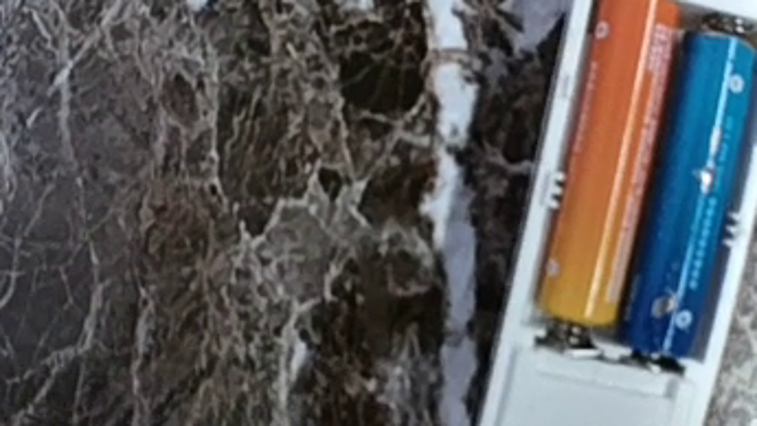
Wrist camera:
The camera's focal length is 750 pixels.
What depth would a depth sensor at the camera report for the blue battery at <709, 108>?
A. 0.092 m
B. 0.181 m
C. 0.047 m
A.
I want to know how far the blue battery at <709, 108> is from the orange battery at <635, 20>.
0.015 m
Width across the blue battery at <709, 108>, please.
0.010 m
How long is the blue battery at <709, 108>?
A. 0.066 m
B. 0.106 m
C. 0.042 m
C.
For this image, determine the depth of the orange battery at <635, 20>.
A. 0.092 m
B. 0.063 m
A.
